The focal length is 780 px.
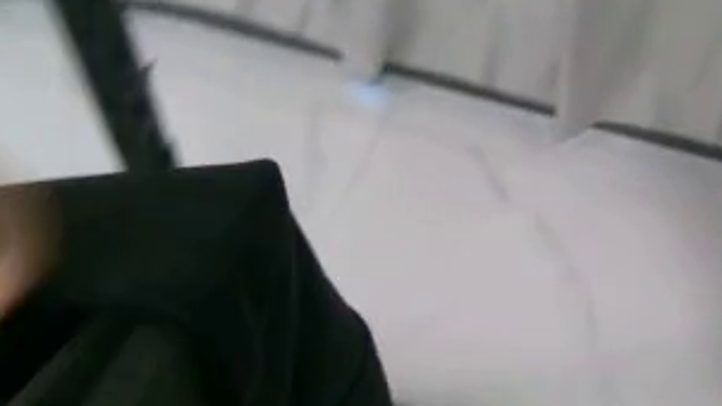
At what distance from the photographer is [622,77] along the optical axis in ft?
4.21

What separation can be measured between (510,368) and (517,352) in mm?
29

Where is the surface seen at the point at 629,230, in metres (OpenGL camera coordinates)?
(0.449, -0.046, -1.233)

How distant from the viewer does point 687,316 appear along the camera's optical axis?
3.695ft

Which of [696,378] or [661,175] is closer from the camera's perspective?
[696,378]

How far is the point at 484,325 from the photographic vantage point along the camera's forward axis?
114.7 cm

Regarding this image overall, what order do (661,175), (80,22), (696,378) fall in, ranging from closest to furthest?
1. (80,22)
2. (696,378)
3. (661,175)

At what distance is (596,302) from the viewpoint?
1158 mm

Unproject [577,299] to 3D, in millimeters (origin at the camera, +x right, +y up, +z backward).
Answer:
(337, -151, -1164)

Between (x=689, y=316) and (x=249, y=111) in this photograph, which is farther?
(x=249, y=111)

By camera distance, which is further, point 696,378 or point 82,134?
point 82,134

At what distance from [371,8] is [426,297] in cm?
52.6

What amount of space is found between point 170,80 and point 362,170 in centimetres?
40.0

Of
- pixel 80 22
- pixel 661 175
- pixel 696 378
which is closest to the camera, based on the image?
pixel 80 22

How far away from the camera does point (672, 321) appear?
112.5 centimetres

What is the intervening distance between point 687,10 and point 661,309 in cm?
48.5

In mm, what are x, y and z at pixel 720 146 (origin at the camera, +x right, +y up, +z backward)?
(646, 103, -1299)

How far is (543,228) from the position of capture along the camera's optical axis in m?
1.25

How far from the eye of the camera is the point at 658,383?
3.496 ft

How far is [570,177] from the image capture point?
1309 mm

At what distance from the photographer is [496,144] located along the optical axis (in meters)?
1.36

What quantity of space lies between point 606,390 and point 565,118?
49.6 cm

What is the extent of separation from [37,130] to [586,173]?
36.70 inches
